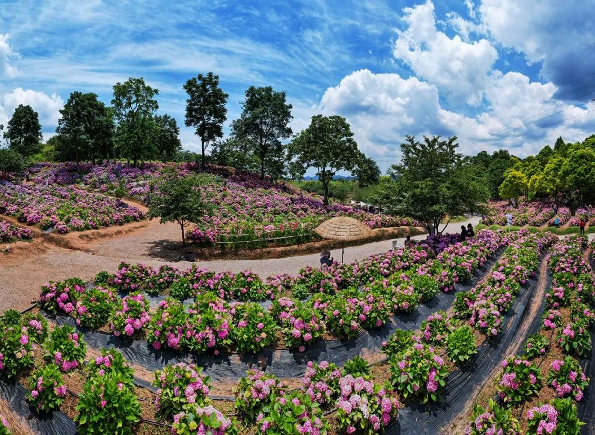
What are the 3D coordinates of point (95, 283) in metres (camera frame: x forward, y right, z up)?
(11.77, -7.09, -2.32)

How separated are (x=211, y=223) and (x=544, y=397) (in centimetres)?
1944

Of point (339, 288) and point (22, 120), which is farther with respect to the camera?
point (22, 120)

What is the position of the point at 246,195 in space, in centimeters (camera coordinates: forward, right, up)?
(3194, -491, 209)

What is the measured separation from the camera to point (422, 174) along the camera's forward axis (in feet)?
65.2

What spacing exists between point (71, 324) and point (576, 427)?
11.4m

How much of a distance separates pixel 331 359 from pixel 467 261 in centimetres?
889

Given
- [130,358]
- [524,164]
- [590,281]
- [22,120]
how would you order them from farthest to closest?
1. [524,164]
2. [22,120]
3. [590,281]
4. [130,358]

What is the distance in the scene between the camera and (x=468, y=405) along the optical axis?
7.11m

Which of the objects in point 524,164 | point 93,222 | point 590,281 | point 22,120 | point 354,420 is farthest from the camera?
point 524,164

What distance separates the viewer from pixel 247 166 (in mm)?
44688

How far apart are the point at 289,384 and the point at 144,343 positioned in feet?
12.4

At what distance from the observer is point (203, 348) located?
7980mm

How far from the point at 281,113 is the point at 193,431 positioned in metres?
39.3

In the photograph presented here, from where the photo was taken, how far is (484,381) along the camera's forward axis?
7.79m

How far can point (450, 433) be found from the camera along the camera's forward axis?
6406 mm

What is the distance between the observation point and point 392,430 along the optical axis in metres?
6.23

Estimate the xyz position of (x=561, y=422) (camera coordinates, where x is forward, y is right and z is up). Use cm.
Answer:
(566, 448, -347)

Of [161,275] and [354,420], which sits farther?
[161,275]

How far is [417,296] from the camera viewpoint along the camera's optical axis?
1093 cm

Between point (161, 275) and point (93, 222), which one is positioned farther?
point (93, 222)

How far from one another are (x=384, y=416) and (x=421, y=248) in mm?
12122

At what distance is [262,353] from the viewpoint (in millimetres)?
8320
